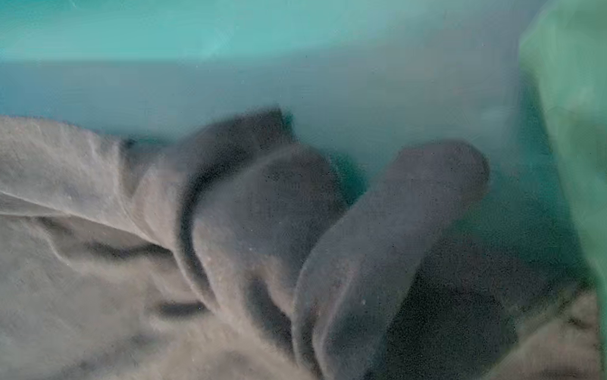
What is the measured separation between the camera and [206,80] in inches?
10.78

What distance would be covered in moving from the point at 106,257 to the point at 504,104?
0.916ft

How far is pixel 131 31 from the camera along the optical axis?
1.013 ft

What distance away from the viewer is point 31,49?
364 mm

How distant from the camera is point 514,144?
18.8 centimetres

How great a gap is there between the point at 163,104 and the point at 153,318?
13.9cm

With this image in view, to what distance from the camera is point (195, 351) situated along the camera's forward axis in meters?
0.26

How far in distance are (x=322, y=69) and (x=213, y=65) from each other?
0.08 meters

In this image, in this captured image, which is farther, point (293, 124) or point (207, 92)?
point (207, 92)

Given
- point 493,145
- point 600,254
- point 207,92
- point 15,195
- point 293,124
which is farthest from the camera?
point 15,195

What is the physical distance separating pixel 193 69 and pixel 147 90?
43 mm

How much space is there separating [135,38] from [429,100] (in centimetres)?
22.5

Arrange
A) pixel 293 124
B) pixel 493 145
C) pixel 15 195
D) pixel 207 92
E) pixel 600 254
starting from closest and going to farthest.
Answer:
1. pixel 600 254
2. pixel 493 145
3. pixel 293 124
4. pixel 207 92
5. pixel 15 195

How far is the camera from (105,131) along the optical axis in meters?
0.31

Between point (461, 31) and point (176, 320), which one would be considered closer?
point (461, 31)

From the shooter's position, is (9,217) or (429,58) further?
(9,217)

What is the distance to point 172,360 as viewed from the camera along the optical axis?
0.890 ft

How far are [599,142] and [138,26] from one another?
306mm

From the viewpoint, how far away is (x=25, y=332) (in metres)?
0.34

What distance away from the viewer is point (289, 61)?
246mm

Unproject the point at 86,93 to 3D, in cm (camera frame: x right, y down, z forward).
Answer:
(-17.0, -7.2, 32.7)

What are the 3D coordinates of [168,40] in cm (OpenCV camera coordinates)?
(-9.5, -10.0, 29.1)

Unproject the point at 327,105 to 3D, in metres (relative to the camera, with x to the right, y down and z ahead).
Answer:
(0.015, -0.046, 0.233)
